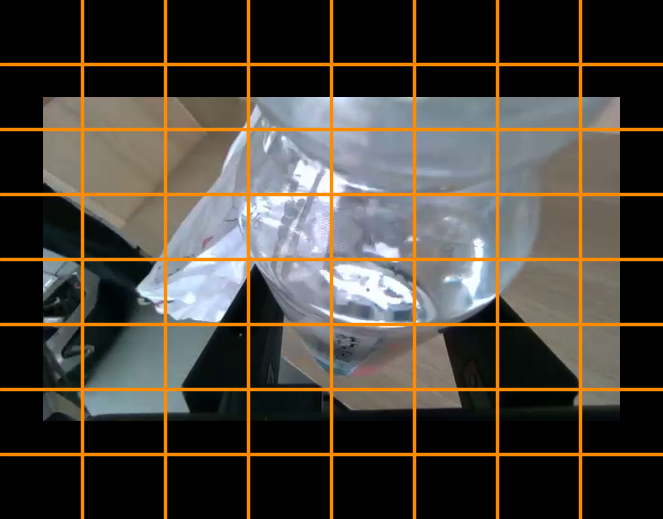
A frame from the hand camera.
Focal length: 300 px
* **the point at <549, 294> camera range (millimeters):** 329
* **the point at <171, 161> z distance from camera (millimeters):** 754
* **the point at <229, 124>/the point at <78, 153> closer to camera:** point at <78, 153>
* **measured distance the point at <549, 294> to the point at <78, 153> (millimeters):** 872
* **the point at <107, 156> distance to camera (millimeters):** 653
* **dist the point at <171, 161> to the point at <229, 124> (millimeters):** 178
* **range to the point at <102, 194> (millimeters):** 674
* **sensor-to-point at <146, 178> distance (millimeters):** 727
